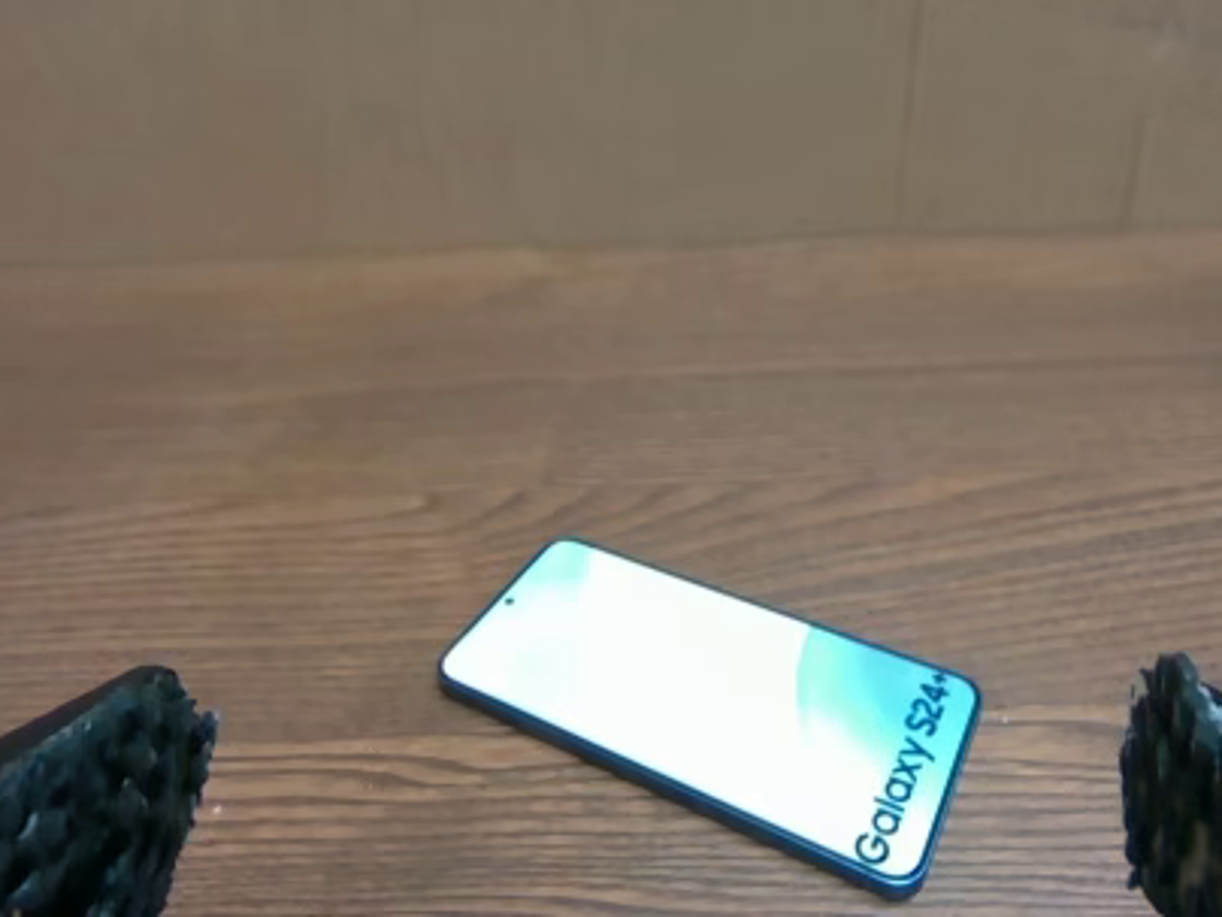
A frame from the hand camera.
What is the real-world size of the phone at (x=778, y=721) at its longest?
=> 15.1 centimetres.
Looking at this photo, what's the depth of the phone at (x=778, y=721)?
=> 28.2 centimetres.
